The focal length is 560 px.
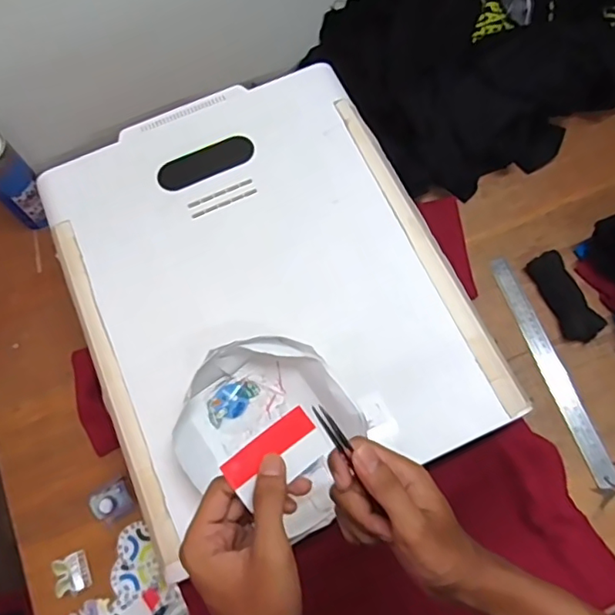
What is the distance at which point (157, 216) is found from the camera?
65.4 centimetres

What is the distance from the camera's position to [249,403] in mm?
572

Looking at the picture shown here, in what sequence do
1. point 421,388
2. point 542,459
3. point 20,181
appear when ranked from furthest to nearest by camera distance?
point 20,181, point 542,459, point 421,388

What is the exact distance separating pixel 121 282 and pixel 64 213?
0.124m

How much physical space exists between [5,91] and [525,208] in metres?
0.744

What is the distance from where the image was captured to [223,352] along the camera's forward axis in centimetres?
54.8

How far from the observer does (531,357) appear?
2.443 feet

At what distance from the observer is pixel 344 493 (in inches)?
15.63

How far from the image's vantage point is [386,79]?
0.817 metres

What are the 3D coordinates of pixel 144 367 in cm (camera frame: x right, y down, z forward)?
(-17.4, 6.4, 59.2)

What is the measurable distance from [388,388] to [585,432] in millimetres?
308

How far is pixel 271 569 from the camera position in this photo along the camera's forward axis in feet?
1.115

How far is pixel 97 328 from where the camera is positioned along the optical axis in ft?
1.994

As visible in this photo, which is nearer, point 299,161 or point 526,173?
point 299,161

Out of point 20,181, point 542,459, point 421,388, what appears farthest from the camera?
point 20,181

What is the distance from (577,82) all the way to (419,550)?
729 millimetres

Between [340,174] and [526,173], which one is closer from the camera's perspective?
[340,174]

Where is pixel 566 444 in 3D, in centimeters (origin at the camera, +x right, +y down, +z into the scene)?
(32.7, 17.2, 70.0)

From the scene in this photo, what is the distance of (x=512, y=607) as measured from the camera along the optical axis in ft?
1.237

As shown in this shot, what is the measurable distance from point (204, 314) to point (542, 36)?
0.574m

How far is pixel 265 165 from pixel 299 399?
287 millimetres

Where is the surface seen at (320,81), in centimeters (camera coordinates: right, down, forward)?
(1.7, -28.9, 70.9)

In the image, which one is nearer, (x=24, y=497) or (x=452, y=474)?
(x=452, y=474)
